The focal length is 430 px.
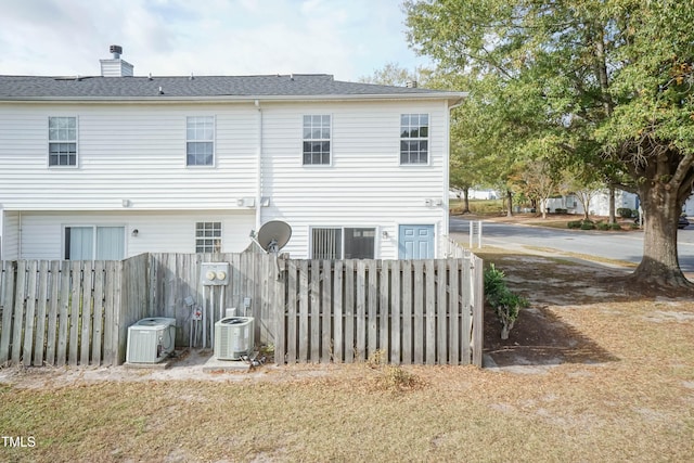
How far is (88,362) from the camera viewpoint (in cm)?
640

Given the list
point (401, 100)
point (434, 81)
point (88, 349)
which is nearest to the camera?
point (88, 349)

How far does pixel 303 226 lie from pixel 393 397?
23.4 ft

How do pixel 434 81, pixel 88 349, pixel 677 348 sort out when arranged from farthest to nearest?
pixel 434 81, pixel 677 348, pixel 88 349

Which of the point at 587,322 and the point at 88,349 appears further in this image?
the point at 587,322

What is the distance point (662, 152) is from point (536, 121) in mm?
3227

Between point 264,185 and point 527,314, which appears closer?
point 527,314

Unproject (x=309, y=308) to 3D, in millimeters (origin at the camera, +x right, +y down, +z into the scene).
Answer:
(-584, 1202, 6719)

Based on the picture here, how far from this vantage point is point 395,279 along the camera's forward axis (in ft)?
21.8

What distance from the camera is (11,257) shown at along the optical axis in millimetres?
12055

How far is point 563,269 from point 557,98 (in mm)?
7512

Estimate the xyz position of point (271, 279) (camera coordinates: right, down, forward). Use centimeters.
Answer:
(-126, 80, 717)

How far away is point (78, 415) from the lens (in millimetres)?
4844

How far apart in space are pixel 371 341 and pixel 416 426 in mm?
2051

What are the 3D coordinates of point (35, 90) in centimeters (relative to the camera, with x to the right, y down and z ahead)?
(-871, -394, 1202)

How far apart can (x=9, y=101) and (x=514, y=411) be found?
45.6 ft

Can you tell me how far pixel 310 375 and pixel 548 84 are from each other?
9.79 metres

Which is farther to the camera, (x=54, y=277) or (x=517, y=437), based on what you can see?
(x=54, y=277)

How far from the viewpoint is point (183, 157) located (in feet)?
39.2

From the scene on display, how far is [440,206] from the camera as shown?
11.8 metres

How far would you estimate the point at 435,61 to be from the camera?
15.2 metres

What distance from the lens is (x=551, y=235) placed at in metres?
30.9

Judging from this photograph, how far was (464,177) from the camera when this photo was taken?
43.1m
